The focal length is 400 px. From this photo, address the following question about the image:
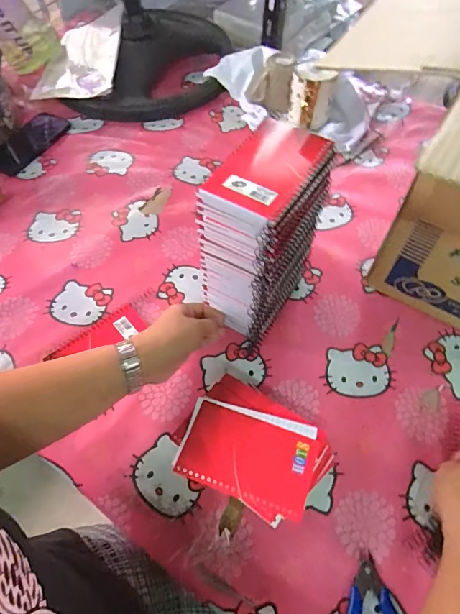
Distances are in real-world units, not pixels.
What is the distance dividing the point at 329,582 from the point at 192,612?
166 millimetres

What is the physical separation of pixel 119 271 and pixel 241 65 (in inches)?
20.48

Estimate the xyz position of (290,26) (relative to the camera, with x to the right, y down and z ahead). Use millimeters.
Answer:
(153, -705, 1019)

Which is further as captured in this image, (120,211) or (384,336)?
(120,211)

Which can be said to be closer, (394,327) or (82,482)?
(82,482)

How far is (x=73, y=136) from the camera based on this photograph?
0.781m

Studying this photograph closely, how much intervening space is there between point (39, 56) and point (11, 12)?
9.3 cm

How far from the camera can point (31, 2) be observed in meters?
0.885

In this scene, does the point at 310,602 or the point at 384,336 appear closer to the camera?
the point at 310,602

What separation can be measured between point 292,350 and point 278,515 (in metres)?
0.205

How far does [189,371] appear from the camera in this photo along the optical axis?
0.518 m

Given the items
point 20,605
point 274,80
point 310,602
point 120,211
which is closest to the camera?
point 20,605

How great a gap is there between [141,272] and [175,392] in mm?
196

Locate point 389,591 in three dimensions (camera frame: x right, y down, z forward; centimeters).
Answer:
(15.4, 27.6, 39.2)

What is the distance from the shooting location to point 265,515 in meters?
0.387

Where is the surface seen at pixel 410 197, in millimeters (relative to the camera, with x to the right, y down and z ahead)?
(195, -118, 437)

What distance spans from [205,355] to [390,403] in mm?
239

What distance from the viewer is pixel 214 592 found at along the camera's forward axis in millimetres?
397

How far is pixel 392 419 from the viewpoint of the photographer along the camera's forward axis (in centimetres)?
48.5

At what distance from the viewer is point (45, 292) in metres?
0.590

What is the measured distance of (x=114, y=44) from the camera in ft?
2.768

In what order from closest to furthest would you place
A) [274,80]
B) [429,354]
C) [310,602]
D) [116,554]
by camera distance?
[310,602]
[116,554]
[429,354]
[274,80]

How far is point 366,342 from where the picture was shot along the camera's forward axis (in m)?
0.538
